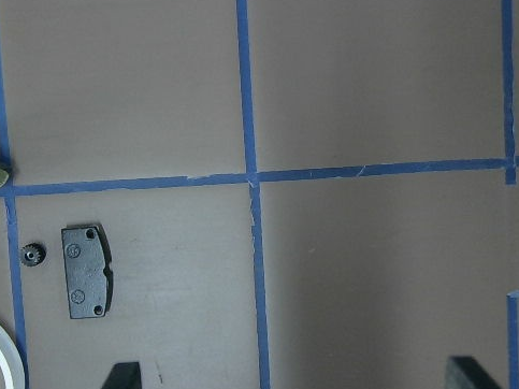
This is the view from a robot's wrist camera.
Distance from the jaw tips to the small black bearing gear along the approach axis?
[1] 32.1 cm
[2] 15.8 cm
[1] 32.1 cm

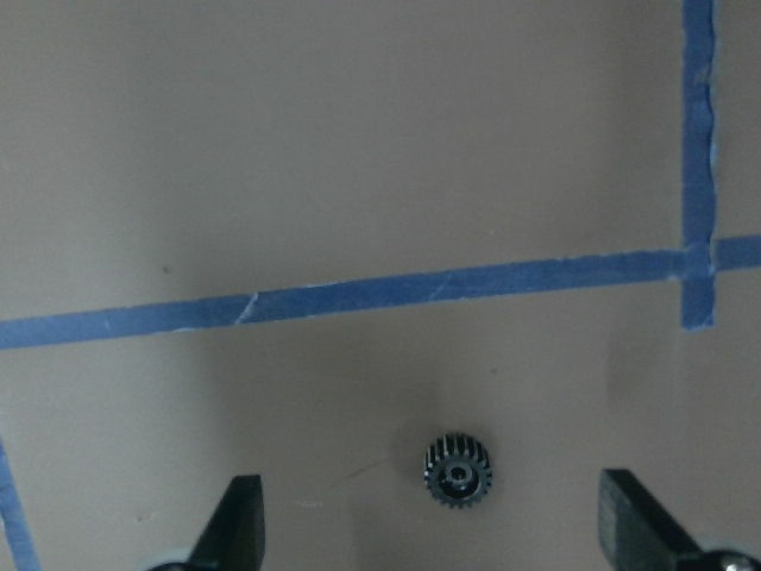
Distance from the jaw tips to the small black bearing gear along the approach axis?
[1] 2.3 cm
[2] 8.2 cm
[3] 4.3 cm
[1] 2.3 cm

